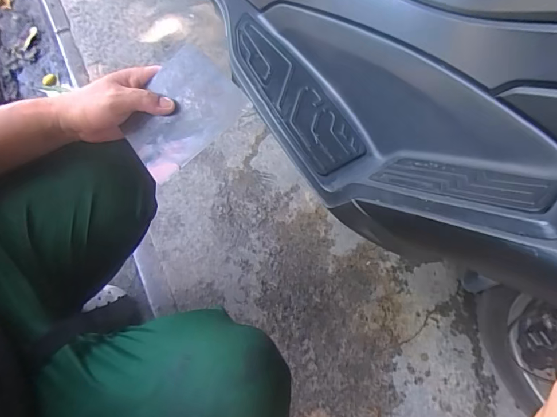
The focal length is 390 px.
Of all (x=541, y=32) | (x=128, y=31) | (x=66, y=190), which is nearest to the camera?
(x=541, y=32)

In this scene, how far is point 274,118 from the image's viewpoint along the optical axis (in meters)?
0.626

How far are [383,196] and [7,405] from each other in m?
0.435

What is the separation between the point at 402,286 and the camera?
0.883m

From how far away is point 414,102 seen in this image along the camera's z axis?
0.537m

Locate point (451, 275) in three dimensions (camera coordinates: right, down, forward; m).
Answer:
(0.398, 0.153, 0.902)

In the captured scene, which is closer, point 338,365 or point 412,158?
point 412,158

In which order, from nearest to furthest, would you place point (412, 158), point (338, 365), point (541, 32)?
point (541, 32), point (412, 158), point (338, 365)

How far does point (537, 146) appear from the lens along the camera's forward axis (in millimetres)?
376

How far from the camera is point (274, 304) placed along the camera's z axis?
2.744 ft

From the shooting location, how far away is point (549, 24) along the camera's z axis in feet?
1.132

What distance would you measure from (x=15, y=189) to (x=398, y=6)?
1.707 feet

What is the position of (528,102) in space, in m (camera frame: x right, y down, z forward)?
(0.239, -0.101, 0.375)

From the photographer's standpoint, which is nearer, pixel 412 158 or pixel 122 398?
pixel 122 398

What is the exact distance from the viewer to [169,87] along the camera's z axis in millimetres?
437

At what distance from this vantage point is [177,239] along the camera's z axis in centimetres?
90.1

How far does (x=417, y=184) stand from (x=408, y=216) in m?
0.038

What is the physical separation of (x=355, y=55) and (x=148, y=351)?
48.6 centimetres

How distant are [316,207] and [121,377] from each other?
25.40 inches

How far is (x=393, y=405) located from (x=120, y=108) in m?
0.708

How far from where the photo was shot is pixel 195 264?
0.879 metres

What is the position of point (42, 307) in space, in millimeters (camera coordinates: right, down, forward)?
(-268, 112, 446)

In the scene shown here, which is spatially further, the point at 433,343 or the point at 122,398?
the point at 433,343
